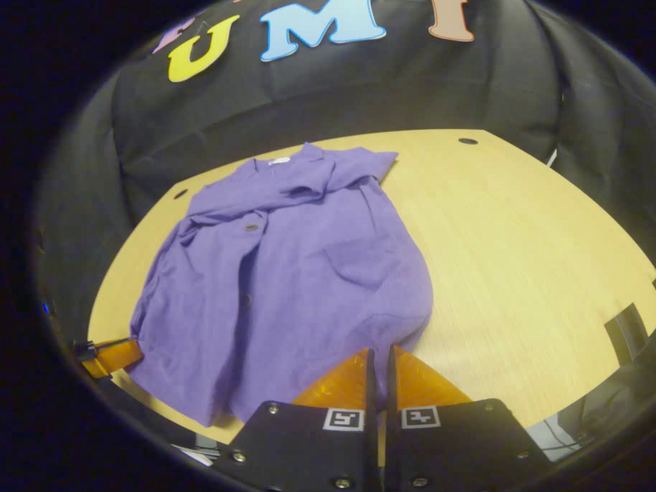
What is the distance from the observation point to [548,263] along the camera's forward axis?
170mm

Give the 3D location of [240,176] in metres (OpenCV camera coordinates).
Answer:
(-0.221, -0.187, 0.511)

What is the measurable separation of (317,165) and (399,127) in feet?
1.12

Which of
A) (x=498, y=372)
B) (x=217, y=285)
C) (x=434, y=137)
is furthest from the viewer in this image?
(x=434, y=137)

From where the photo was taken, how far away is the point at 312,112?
55.8 centimetres

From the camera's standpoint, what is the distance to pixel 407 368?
0.343 ft

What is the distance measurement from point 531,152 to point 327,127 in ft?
2.19

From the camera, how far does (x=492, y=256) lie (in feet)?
0.67

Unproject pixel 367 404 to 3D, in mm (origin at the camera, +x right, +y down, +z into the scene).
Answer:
(12, 78, 76)

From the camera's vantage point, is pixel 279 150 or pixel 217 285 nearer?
pixel 217 285

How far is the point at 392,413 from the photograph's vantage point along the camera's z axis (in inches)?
2.65

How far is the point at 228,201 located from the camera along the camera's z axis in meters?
0.39

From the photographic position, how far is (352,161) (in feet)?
1.31

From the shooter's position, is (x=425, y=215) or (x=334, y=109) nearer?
(x=425, y=215)

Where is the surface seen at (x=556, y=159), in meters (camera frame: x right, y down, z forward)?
(0.713, -0.341, 0.413)

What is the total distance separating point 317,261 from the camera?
0.26 m

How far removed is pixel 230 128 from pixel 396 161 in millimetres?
543

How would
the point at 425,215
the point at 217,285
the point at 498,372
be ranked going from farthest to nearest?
the point at 425,215 > the point at 217,285 > the point at 498,372

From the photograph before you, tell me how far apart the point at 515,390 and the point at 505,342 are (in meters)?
0.05

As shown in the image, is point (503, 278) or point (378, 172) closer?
point (503, 278)

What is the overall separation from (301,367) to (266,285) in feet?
0.36

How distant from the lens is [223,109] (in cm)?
54.8

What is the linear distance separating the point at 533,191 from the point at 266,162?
60.0cm
